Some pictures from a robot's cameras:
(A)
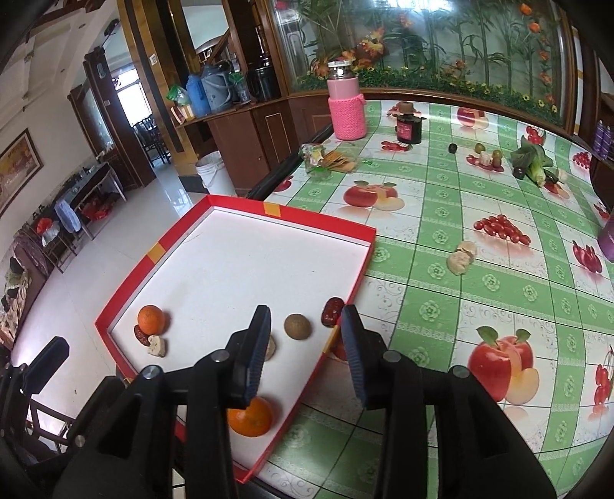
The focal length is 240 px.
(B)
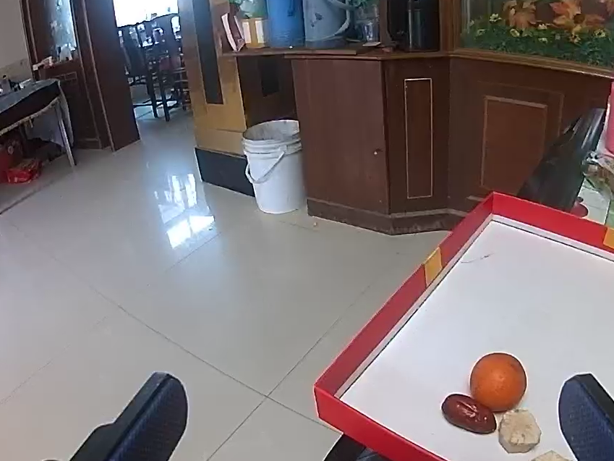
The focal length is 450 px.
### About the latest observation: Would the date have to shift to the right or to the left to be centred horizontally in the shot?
left

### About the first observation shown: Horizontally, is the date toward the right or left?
left

